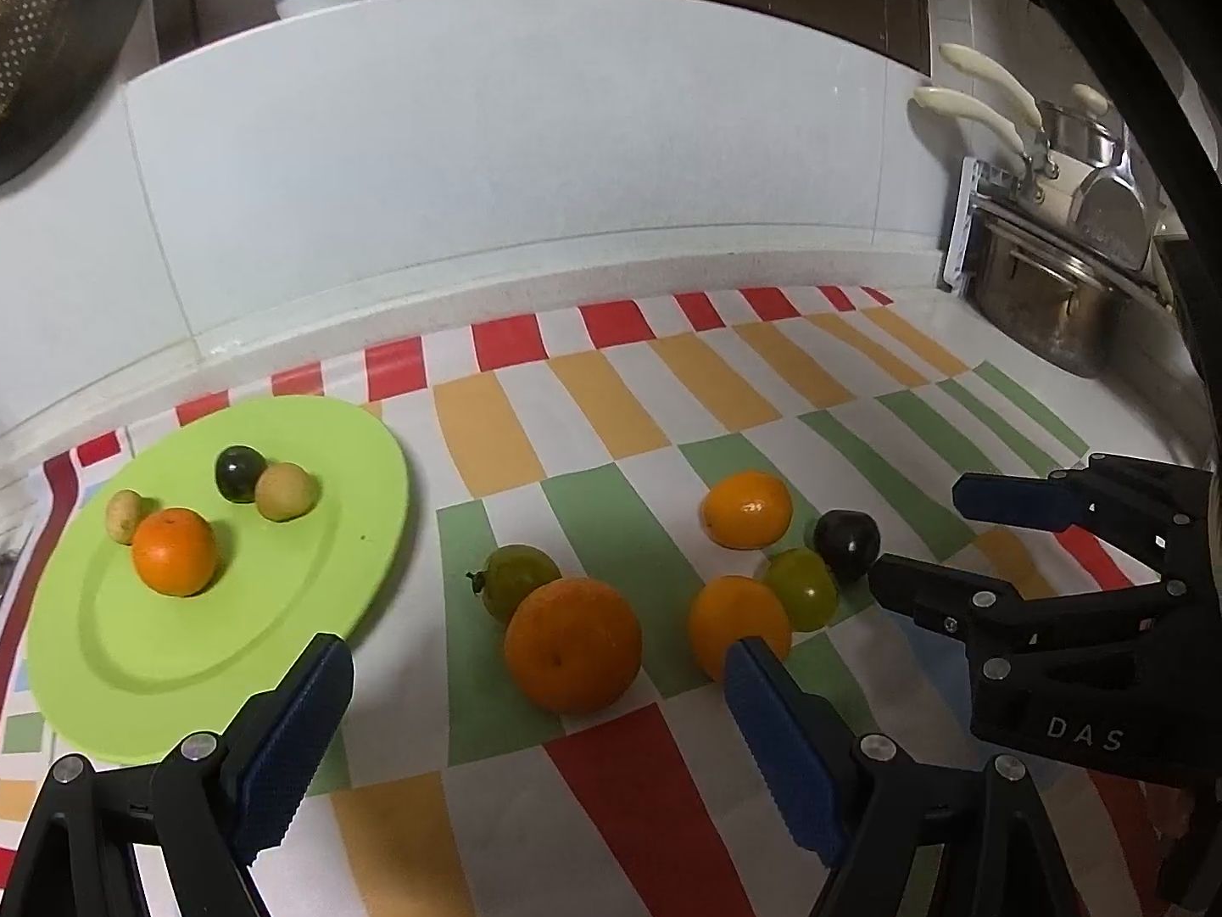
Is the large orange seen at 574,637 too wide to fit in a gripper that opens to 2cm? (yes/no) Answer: yes
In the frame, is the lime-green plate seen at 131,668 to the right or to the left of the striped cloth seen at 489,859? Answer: left
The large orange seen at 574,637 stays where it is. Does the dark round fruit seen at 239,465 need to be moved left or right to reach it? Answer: right
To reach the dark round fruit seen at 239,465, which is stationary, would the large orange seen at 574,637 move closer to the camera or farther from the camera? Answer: farther
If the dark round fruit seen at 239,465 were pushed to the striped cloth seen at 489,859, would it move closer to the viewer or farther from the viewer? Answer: closer
